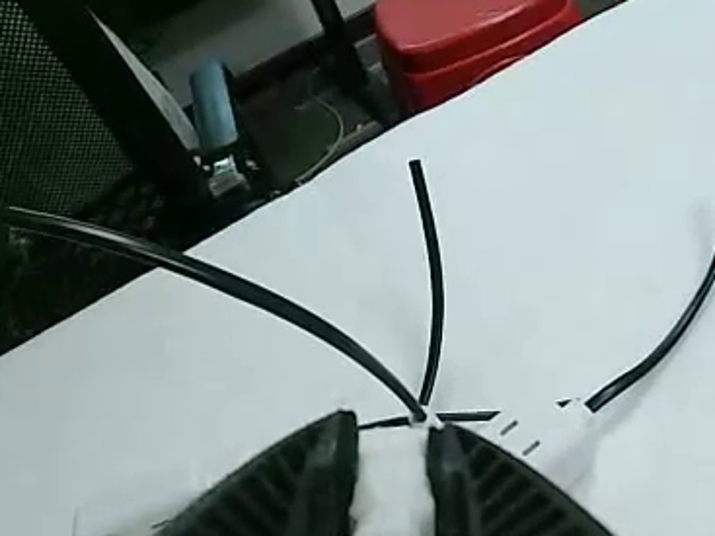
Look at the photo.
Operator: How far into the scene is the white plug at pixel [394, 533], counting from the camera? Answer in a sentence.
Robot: The distance from the camera to the white plug at pixel [394, 533] is 116 mm.
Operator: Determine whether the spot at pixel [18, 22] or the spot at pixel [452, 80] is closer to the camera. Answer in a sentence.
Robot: Of the spot at pixel [452, 80] and the spot at pixel [18, 22], the one nearer the lens is the spot at pixel [18, 22].
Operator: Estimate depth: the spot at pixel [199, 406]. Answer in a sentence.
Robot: By my estimate, the spot at pixel [199, 406] is 383 mm from the camera.
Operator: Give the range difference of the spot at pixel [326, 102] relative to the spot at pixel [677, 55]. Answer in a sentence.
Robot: The spot at pixel [326, 102] is farther from the camera than the spot at pixel [677, 55] by 1063 mm.
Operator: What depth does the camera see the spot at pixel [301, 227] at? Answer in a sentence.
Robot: The camera is separated from the spot at pixel [301, 227] by 457 mm.
